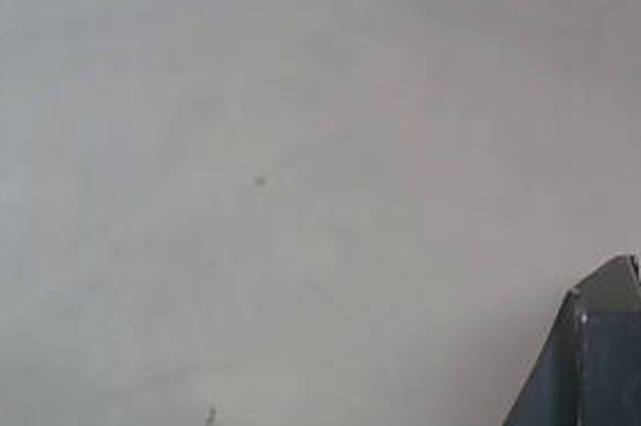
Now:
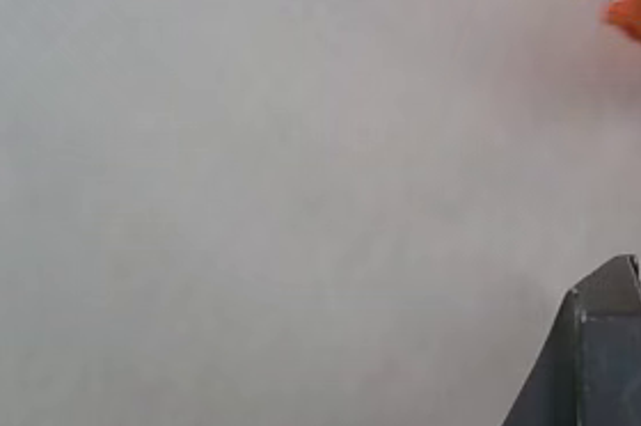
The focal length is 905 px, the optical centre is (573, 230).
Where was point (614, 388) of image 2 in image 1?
on the gripper
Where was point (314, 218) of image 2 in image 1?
out of view
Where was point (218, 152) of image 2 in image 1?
out of view
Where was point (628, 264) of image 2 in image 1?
on the gripper
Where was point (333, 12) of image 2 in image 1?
out of view
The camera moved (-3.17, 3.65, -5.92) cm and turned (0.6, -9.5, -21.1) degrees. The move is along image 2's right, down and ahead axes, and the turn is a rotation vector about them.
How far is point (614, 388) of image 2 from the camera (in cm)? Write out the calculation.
Match in image 1: it moves with the camera, so can't triangulate
Depth: about 6.8 cm
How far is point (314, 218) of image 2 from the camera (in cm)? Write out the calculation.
Match in image 1: out of view, so can't triangulate
Depth: about 14.3 cm
